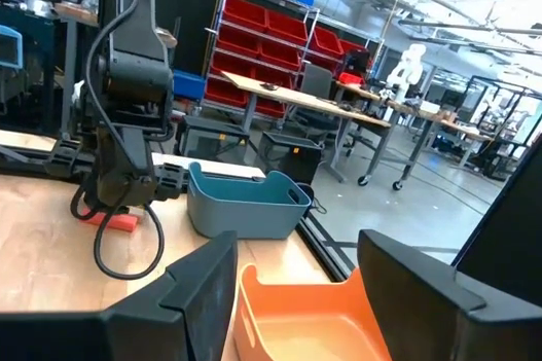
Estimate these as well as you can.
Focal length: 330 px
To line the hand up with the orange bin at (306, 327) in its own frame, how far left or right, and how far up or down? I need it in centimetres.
Go 3.9 centimetres right and 25.3 centimetres down.
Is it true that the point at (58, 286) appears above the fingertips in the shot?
No.
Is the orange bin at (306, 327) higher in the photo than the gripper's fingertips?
No.
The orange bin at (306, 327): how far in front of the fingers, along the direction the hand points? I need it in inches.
Looks like 9.0 inches.
